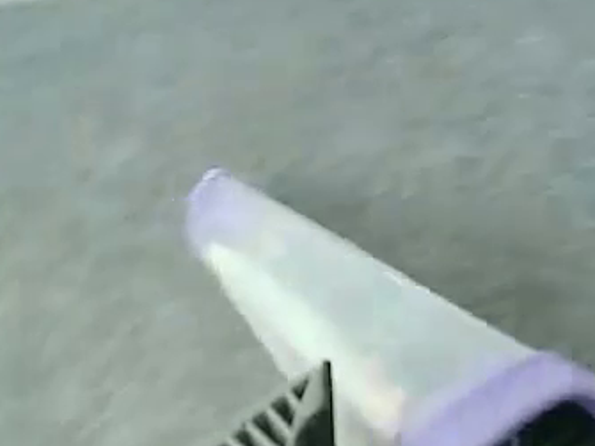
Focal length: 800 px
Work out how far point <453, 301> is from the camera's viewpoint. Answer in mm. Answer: 338 mm
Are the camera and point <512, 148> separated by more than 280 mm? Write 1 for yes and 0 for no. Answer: 1
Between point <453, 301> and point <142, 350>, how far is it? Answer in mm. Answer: 134 mm
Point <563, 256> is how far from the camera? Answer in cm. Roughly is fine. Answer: 34 cm
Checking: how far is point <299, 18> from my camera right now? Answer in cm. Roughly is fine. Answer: 43 cm
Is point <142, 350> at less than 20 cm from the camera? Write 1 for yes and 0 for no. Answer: 0
